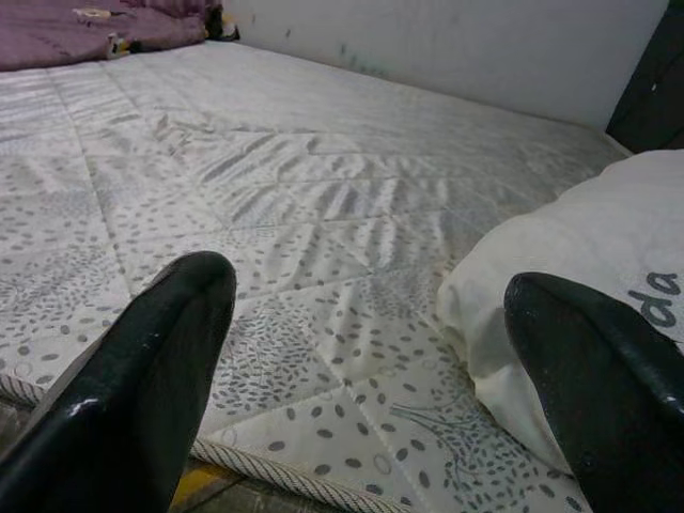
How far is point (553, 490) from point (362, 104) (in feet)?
2.968

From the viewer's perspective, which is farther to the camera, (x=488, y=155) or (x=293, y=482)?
(x=488, y=155)

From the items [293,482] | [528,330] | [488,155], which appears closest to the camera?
[528,330]

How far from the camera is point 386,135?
819 millimetres

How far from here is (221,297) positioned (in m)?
0.094

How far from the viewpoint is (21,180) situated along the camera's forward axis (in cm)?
42.1

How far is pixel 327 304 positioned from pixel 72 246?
21.0cm

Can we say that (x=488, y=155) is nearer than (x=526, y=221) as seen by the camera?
No

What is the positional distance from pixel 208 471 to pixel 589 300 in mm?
210

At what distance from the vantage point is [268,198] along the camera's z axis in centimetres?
49.2

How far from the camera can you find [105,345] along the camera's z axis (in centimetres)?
6.3

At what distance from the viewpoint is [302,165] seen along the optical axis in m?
0.602

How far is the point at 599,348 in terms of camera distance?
7.0cm

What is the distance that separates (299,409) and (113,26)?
1172mm

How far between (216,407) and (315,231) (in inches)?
9.14

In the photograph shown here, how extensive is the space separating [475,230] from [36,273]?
1.454 ft

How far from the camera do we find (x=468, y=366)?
28.7cm

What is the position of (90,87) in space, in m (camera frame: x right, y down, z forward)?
(-0.420, -0.282, 0.717)

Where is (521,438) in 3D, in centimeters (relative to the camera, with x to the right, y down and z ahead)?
(10.7, 11.0, 26.2)

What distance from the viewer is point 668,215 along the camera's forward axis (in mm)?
264

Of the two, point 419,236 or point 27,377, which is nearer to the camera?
point 27,377

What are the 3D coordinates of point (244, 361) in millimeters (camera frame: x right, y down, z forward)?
(-64, 67, 280)

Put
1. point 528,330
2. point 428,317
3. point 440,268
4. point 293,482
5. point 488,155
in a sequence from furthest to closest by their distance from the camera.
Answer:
point 488,155 → point 440,268 → point 428,317 → point 293,482 → point 528,330
